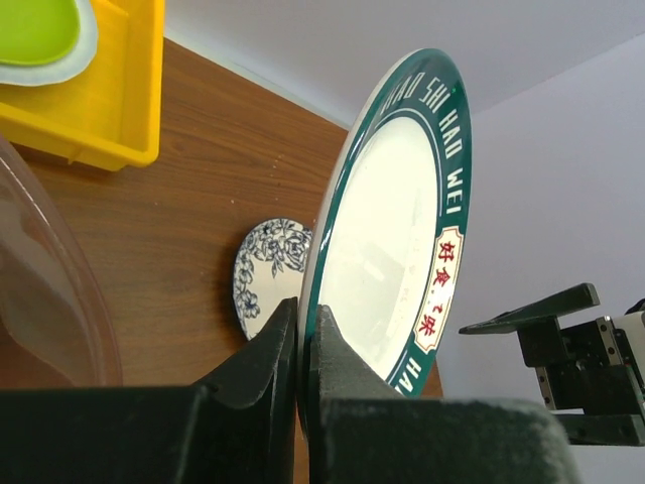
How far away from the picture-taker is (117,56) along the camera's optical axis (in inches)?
17.66

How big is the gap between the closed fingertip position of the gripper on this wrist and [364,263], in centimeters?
5.2

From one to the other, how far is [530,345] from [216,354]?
0.339 meters

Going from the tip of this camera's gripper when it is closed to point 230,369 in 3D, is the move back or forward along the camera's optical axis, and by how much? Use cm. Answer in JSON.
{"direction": "back", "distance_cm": 6.4}

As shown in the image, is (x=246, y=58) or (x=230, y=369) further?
(x=246, y=58)

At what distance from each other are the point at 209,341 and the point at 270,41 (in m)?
0.451

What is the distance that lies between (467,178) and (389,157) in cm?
9.0

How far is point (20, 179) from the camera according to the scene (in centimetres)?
20.7

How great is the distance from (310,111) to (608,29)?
1.828 ft

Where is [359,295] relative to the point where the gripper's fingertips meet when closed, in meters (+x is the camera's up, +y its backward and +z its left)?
(0.000, -0.044, -0.023)

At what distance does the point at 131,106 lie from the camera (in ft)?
1.383

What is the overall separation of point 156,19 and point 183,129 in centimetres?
12.3

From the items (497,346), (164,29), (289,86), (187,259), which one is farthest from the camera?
(497,346)

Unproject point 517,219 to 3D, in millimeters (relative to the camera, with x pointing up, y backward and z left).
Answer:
(56, -842, -406)

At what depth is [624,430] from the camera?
1.26 inches

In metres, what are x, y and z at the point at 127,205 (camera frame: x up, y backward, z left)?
(0.043, -0.415, 0.214)

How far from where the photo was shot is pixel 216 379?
0.078 m

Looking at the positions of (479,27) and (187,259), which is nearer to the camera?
(187,259)

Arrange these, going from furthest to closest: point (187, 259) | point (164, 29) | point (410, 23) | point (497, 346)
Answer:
point (497, 346), point (410, 23), point (164, 29), point (187, 259)

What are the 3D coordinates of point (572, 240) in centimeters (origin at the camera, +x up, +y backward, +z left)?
(0.9, -77.3, -48.4)

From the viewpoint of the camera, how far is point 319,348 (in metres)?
0.098

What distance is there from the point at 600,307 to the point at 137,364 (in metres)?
0.784

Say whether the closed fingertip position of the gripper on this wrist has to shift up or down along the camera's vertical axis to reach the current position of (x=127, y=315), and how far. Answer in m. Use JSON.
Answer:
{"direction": "down", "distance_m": 0.044}

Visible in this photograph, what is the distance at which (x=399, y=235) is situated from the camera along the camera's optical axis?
0.222m

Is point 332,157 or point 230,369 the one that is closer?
point 230,369

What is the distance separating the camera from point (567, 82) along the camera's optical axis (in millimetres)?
802

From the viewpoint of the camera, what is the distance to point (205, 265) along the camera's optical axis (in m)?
0.469
